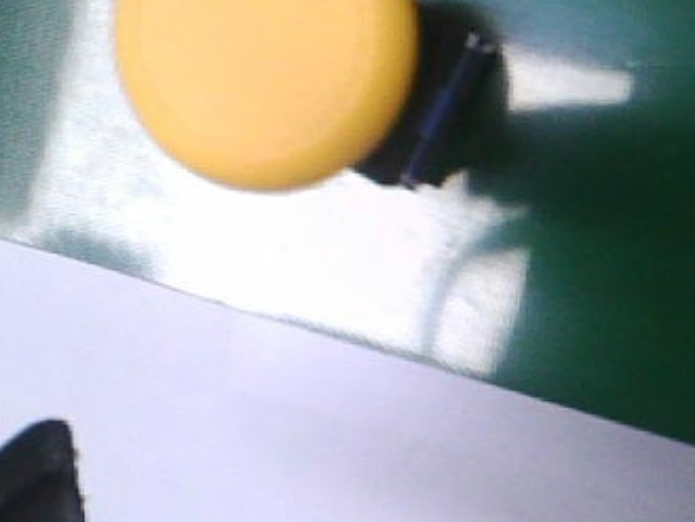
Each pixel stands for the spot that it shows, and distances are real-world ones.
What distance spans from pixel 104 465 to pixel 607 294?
0.532 ft

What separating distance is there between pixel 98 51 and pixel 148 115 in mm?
89

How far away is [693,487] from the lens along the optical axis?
0.857 feet

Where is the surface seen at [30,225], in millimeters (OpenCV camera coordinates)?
(-64, -8, 217)

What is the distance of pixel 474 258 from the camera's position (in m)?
0.198

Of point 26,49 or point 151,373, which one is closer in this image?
point 26,49

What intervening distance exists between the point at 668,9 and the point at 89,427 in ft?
0.633

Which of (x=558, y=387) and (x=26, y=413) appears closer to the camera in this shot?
(x=558, y=387)

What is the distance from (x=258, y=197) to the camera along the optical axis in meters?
0.206

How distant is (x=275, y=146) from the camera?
0.125 m

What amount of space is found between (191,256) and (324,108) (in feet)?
0.306

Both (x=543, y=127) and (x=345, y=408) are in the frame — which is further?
(x=345, y=408)

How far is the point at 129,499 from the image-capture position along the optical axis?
295mm

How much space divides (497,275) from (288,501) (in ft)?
0.380

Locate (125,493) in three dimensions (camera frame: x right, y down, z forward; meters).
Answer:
(-0.061, 0.064, 0.295)

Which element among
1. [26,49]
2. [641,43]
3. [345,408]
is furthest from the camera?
[345,408]

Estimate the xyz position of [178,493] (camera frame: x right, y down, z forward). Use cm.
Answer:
(-4.6, 6.3, 29.2)

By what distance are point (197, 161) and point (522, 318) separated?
89 millimetres

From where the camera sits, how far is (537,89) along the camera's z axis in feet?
0.630

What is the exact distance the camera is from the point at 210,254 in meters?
0.209

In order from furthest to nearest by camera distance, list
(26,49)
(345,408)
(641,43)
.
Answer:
(345,408)
(26,49)
(641,43)

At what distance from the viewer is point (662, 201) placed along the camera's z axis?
18.9cm

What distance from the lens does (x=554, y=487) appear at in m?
0.269
